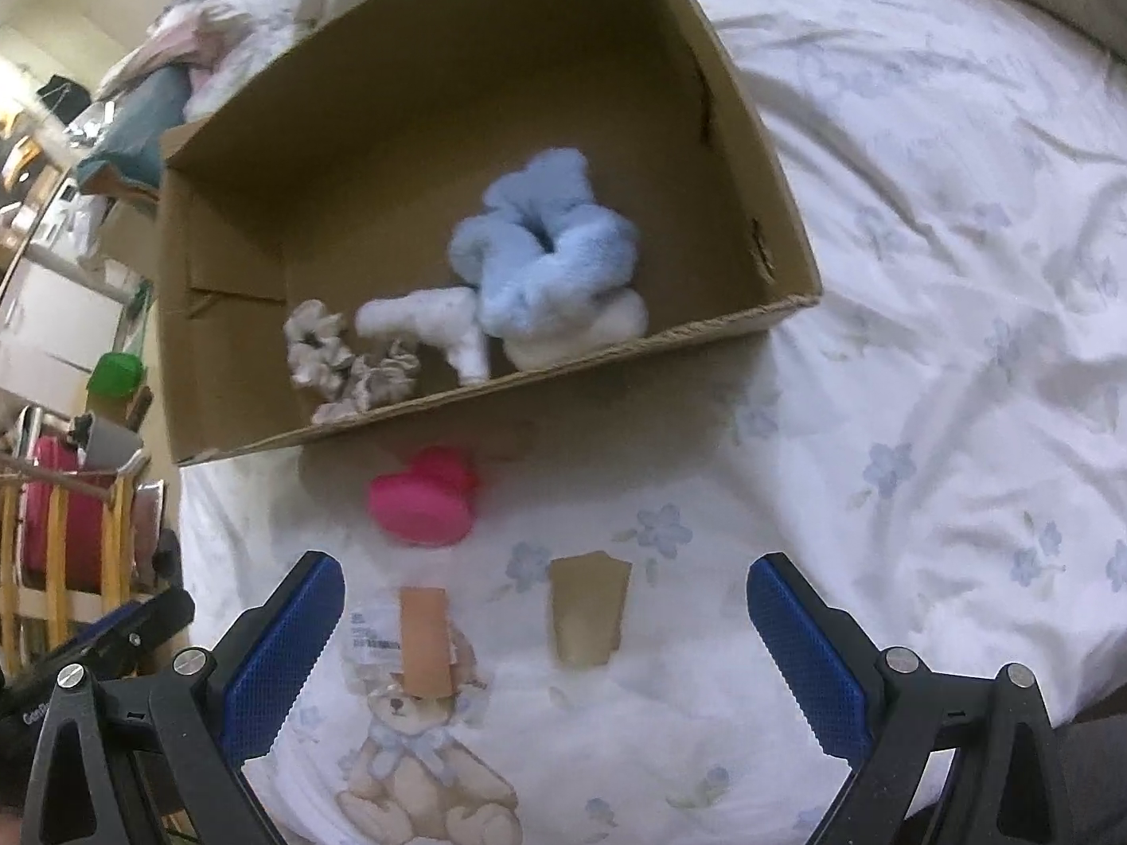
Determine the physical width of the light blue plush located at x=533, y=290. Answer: around 63mm
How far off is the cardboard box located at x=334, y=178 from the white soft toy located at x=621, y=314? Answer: around 222mm
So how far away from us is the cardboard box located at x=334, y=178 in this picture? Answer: around 274mm
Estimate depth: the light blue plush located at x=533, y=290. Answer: around 182mm
